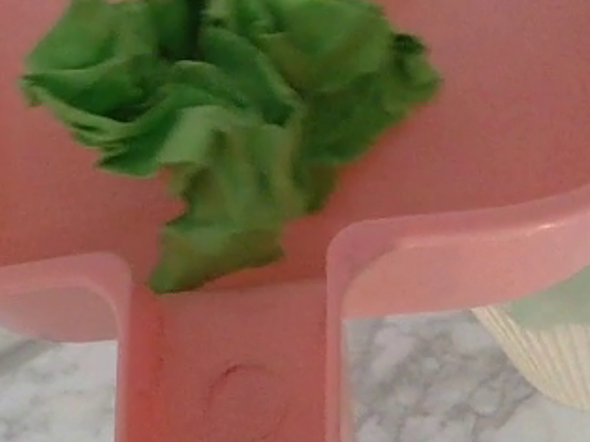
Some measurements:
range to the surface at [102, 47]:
11 centimetres
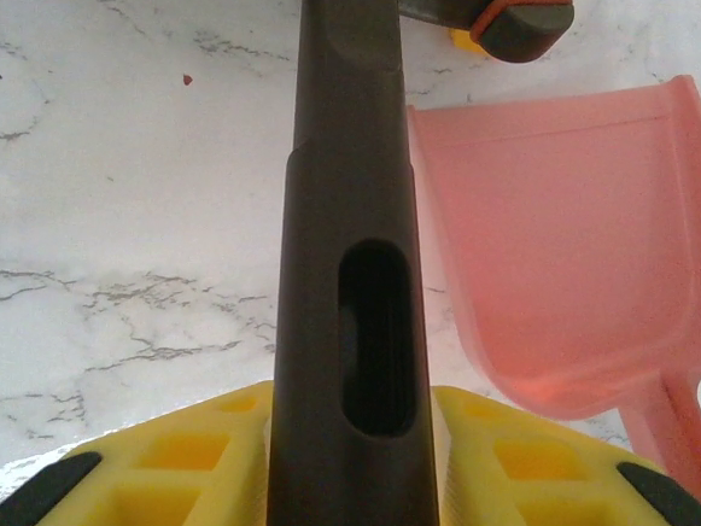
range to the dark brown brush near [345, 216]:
8 centimetres
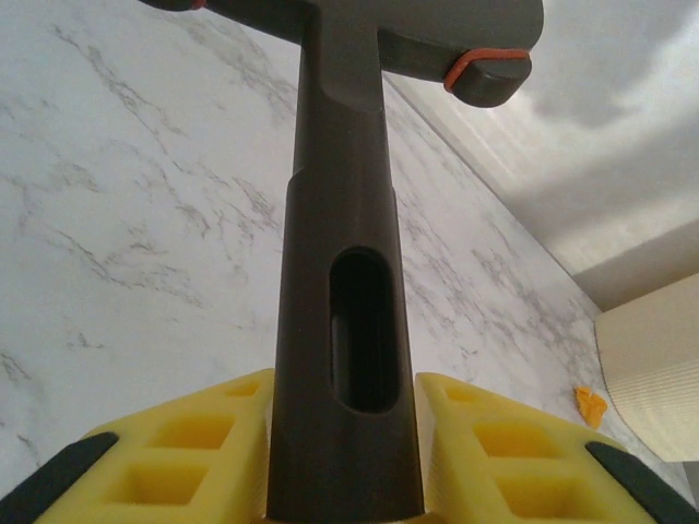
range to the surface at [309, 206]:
8 centimetres
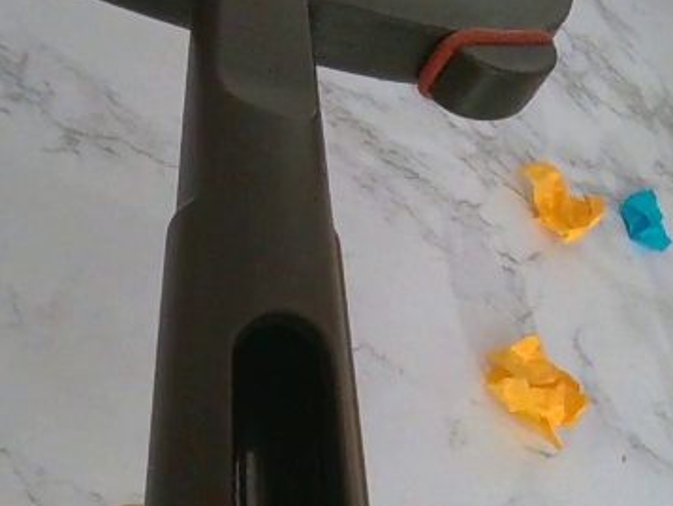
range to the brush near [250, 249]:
9 centimetres
